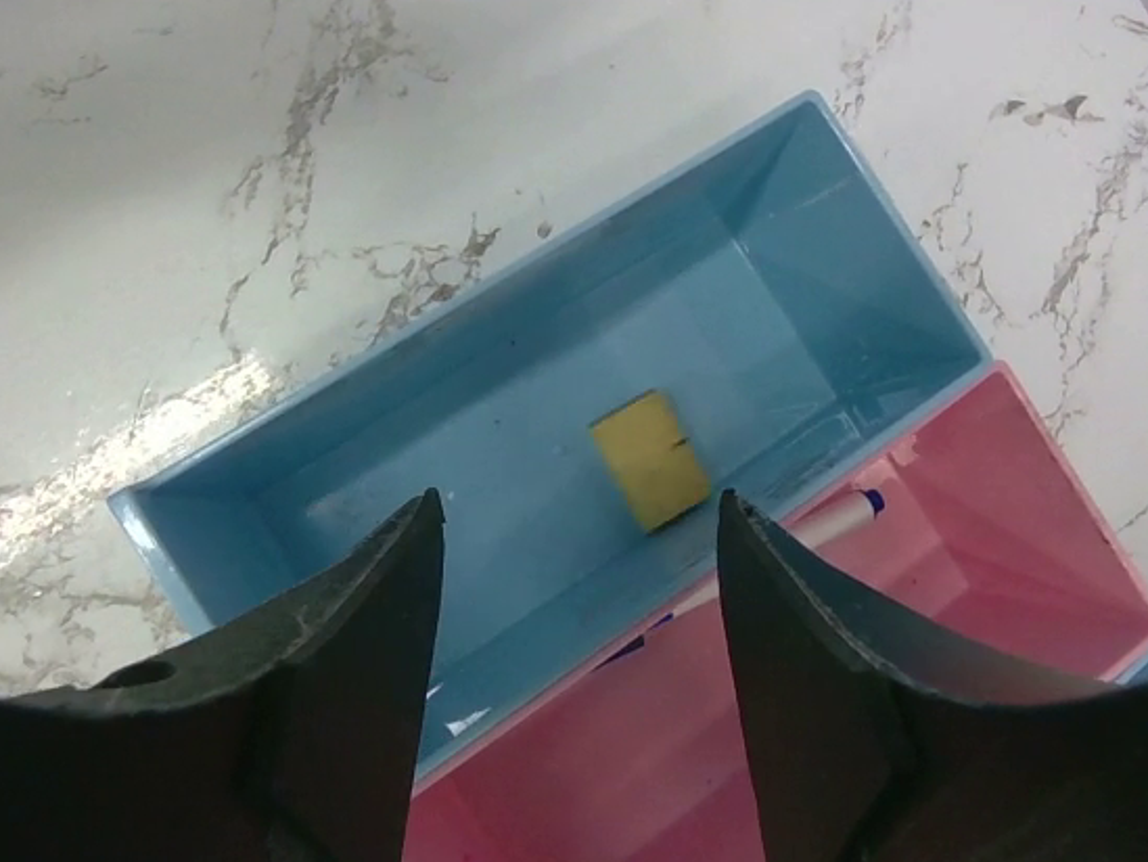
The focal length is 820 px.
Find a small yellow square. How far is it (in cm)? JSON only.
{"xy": [643, 440], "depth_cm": 22.3}
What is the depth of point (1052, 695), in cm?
6.2
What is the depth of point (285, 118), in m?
0.23
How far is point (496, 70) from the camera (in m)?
0.24
